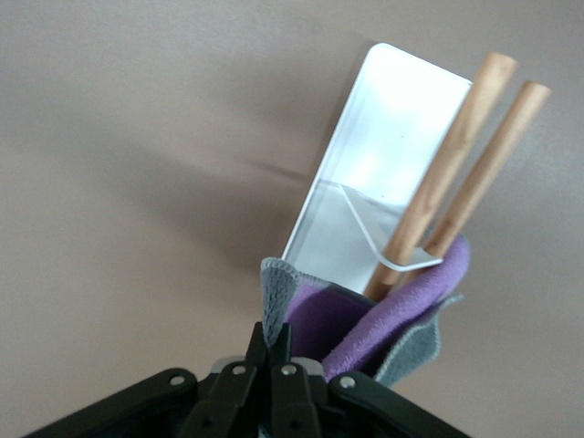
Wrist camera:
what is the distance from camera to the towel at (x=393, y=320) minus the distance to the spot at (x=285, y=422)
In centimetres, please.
About 11.7 cm

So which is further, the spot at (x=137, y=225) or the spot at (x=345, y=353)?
The spot at (x=137, y=225)

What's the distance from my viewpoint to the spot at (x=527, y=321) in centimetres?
About 40.6 cm

